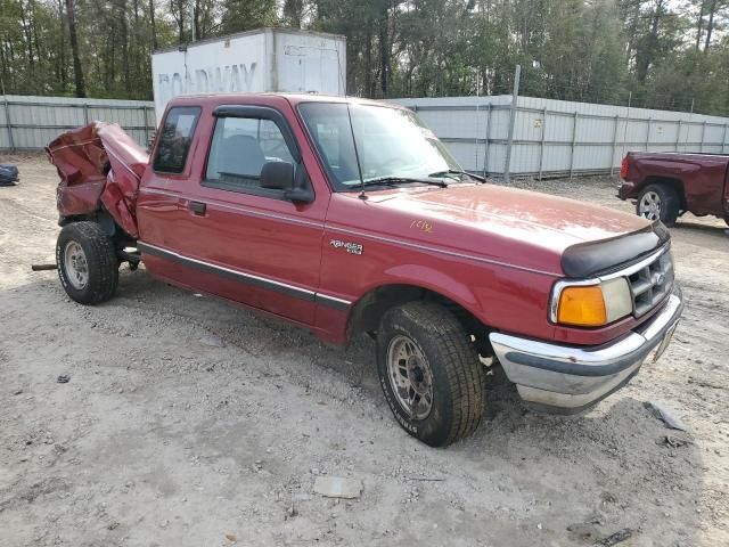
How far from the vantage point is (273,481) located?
3.05m

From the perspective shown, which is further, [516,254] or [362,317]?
[362,317]

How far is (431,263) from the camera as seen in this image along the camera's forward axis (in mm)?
3129

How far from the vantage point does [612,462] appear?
329 centimetres

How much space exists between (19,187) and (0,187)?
410 millimetres

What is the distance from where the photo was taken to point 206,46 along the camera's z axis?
496 inches

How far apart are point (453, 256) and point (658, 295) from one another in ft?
4.08

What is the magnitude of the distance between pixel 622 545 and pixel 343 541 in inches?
48.6

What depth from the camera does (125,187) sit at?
530 cm

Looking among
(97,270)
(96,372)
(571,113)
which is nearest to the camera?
(96,372)

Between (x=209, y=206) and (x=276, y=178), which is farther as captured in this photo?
(x=209, y=206)

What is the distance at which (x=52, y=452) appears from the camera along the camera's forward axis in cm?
327

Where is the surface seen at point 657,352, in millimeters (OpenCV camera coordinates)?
(1645, 444, 3365)

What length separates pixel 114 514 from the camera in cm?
278

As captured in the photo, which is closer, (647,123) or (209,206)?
(209,206)

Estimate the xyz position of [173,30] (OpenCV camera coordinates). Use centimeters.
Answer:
(-1257, -1602, 3953)

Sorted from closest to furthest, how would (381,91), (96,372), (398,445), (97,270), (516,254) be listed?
(516,254) < (398,445) < (96,372) < (97,270) < (381,91)

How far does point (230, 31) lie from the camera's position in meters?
35.5

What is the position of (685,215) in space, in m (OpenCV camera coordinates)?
(7.03, -1.26, 13.16)

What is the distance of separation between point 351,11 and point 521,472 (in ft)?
111

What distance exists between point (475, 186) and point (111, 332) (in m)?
3.20

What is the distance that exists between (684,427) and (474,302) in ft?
5.69

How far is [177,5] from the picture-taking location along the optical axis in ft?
122
